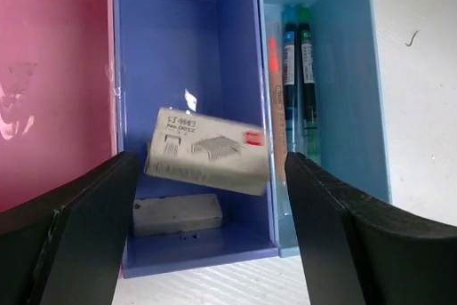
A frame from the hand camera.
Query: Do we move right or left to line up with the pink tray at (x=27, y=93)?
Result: left
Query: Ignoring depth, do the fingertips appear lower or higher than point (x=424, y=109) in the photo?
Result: lower
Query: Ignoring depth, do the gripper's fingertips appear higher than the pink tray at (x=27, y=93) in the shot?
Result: no
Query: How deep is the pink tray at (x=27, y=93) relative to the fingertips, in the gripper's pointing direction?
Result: about 6.4cm
